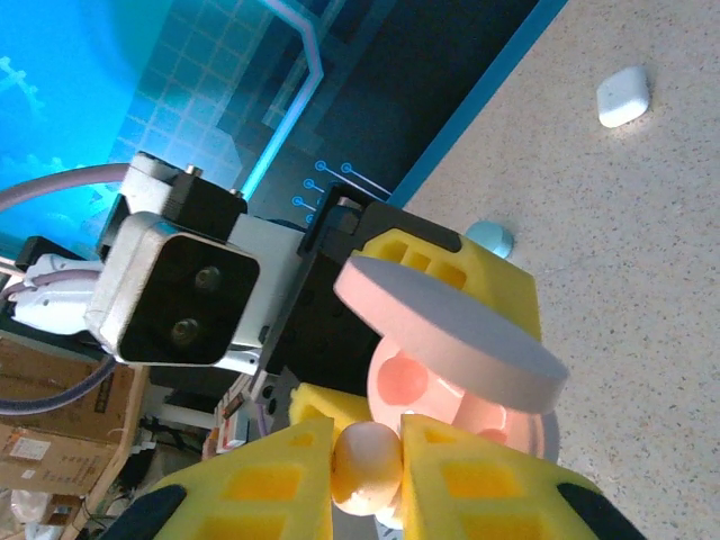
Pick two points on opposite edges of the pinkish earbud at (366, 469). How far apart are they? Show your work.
Actual size ≈ 1.7 cm
Endpoints: (366, 421), (366, 515)
Apparent size = 515 − 421 = 94 px
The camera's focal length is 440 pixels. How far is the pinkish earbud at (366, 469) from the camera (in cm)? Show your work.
Depth = focal length × actual size / apparent size = 440 × 1.7 / 94 = 8.0 cm
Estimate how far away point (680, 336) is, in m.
0.327
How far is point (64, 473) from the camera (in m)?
1.735
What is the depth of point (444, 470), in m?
0.069
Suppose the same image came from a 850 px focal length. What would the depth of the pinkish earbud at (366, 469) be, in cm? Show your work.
Depth = focal length × actual size / apparent size = 850 × 1.7 / 94 = 15.4 cm
